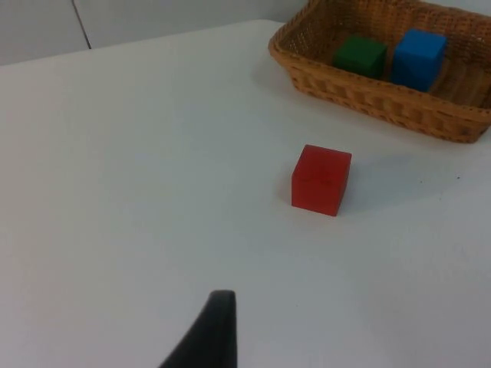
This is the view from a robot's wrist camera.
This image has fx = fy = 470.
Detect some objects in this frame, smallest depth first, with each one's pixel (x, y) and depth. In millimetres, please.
red cube: [319, 177], 463 mm
brown wicker basket: [457, 107], 494 mm
blue cube: [418, 59], 564 mm
green cube: [358, 55], 568 mm

